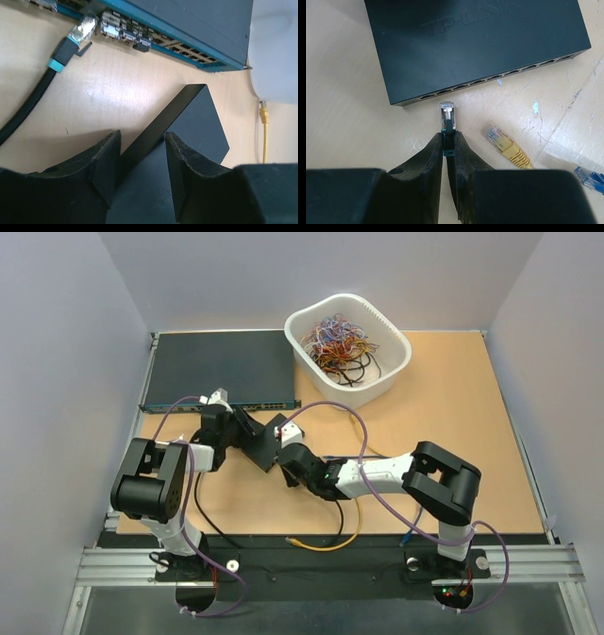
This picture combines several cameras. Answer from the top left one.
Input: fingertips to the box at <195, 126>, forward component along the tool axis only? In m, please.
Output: Still 0.021 meters.
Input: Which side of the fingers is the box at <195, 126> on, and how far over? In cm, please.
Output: Something like 5.0 centimeters to the right.
